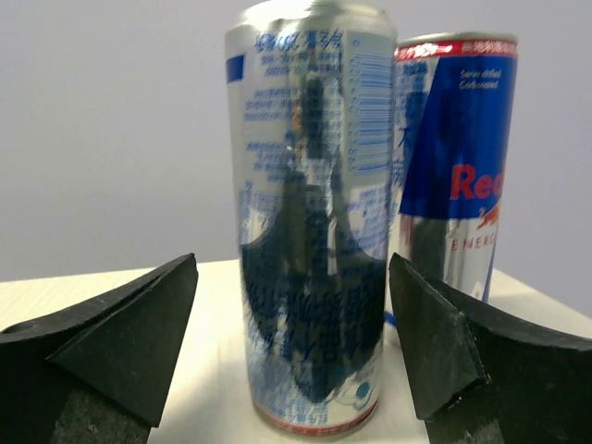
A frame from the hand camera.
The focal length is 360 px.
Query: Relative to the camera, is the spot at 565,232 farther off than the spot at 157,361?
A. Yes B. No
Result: A
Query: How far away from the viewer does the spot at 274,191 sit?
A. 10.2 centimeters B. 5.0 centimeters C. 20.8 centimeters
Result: A
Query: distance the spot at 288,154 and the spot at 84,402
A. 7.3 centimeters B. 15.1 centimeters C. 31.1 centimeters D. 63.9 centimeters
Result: A
